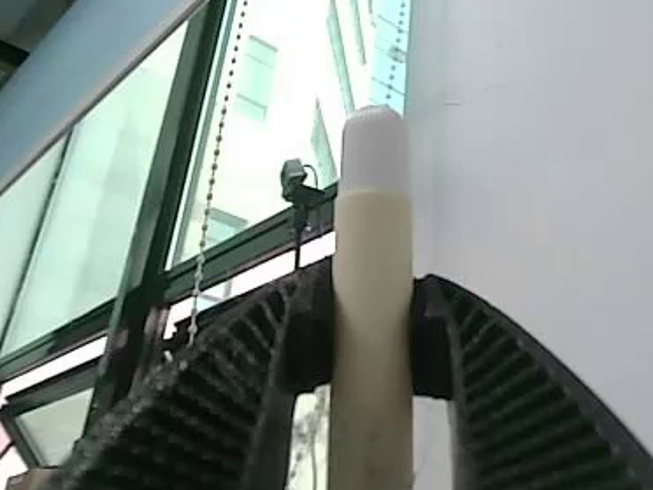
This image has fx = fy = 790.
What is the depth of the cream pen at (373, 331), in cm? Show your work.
Physical span ≈ 1.2 cm
Endpoints: (334, 331), (408, 331)
Apparent span = 408 − 334 = 74 px
Distance from the camera = focal length × physical span ÷ apparent span = 790 × 1.2 ÷ 74 = 12.8 cm
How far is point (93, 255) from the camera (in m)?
1.678
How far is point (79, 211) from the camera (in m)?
1.863
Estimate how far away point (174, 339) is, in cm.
131.2
